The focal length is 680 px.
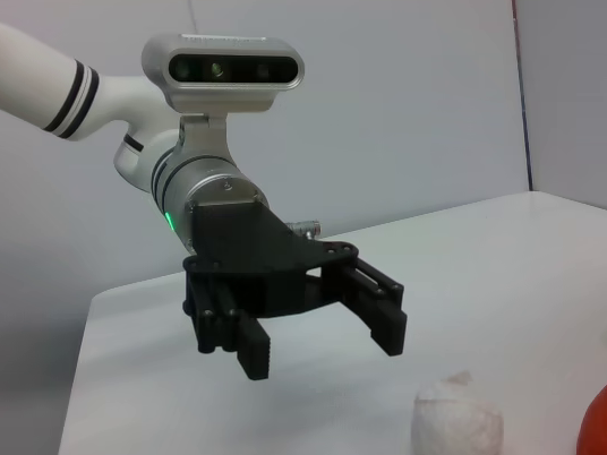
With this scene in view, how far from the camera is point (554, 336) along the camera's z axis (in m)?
0.535

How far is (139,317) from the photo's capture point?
73.9 centimetres

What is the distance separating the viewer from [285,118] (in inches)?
34.84

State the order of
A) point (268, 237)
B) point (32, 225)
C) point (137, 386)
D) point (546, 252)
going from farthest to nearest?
1. point (32, 225)
2. point (546, 252)
3. point (137, 386)
4. point (268, 237)

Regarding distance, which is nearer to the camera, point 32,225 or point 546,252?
point 546,252

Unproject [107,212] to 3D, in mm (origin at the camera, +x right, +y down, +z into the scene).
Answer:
(-249, -19, 866)

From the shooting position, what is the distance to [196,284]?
1.185 ft

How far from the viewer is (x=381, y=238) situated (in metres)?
0.871

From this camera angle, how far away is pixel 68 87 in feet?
1.649

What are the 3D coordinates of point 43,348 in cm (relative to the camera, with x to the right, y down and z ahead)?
(-33.4, 15.5, 88.4)

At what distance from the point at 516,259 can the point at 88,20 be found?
1.835 ft

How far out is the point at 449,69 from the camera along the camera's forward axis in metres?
0.908

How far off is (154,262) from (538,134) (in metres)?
0.536

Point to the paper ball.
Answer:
(456, 428)

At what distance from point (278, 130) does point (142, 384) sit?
41.7 cm

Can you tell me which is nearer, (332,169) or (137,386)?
(137,386)

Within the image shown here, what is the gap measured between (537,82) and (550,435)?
23.49 inches

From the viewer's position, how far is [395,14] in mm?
877
